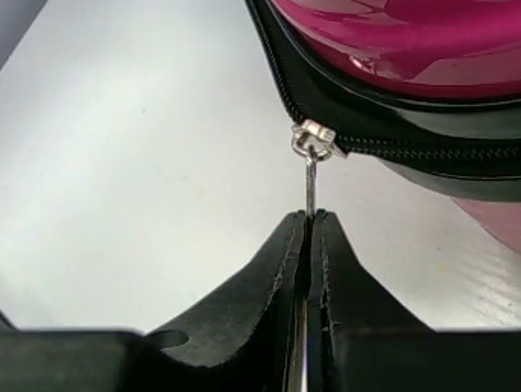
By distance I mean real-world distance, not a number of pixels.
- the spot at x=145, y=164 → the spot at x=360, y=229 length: 18.0 cm
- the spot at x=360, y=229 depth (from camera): 27.4 cm
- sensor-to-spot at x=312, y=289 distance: 9.9 cm
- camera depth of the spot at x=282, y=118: 33.6 cm
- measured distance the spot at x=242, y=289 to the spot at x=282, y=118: 24.4 cm
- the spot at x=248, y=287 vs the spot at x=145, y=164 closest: The spot at x=248, y=287
